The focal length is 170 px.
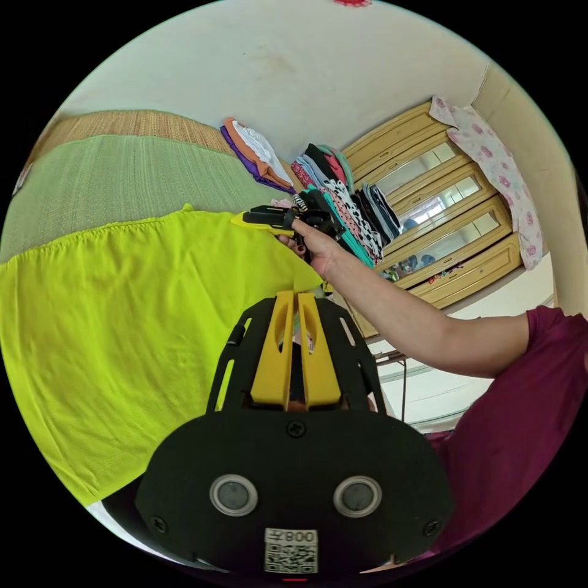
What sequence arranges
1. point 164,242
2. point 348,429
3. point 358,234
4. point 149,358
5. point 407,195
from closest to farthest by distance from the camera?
point 348,429 < point 149,358 < point 164,242 < point 358,234 < point 407,195

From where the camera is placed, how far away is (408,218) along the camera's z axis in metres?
1.726

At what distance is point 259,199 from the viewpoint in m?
0.789

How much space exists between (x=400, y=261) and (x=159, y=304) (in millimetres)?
2367

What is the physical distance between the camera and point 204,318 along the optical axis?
1.129ft

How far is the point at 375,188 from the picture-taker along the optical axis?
1.341 m

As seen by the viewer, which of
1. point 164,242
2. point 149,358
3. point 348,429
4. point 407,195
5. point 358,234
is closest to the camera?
point 348,429

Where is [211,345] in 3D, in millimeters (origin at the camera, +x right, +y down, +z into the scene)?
(-182, 99, 331)

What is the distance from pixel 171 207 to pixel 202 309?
34.7cm

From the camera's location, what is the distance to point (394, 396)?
2537 mm

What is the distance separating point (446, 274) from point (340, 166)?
174.5 cm

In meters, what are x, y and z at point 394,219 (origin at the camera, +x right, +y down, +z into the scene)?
(0.904, -0.729, 1.344)

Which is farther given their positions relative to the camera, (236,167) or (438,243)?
(438,243)

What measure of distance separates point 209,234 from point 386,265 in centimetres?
216.3

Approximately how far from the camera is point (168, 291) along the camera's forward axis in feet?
1.001

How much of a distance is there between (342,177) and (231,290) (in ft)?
5.323

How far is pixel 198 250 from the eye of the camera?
1.289 feet

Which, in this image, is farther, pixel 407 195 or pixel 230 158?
pixel 407 195

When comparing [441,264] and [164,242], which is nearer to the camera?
[164,242]

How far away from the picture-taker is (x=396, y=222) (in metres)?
1.339

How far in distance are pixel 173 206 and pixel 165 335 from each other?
0.398 m

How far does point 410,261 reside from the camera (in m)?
1.903

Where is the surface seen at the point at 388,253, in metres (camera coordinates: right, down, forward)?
(1.175, -0.579, 1.983)
